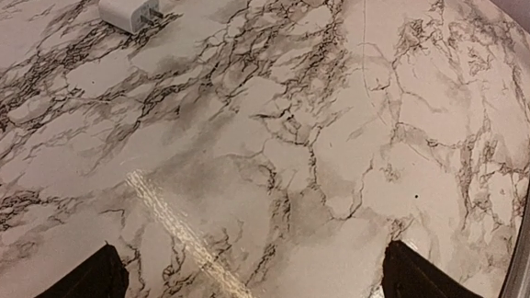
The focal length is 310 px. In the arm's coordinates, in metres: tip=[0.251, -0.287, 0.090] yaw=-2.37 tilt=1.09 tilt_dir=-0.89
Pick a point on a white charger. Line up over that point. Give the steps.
White charger: pixel (129, 7)
Spot straight below the gripper: (230, 283)
Error right in the image: about -0.098 m
Error up in the image: about 0.203 m
Image right, in the arm's axes = (cos(yaw), sin(yaw)) = (cos(-2.37), sin(-2.37)) = (-0.717, -0.697)
Image up, in the arm's axes = (-sin(yaw), cos(yaw)) = (0.697, -0.717)
Move = error right * image right + error up * image up = -0.098 * (-0.717, -0.697) + 0.203 * (0.697, -0.717) = (0.212, -0.077) m
Goal = tip + move = (0.251, -0.287) + (0.212, -0.077) = (0.463, -0.364) m
Distance to move = sqrt(0.212^2 + (-0.077)^2) = 0.226 m
Lined up already (within 0.02 m)? 0.226 >= 0.02, so no
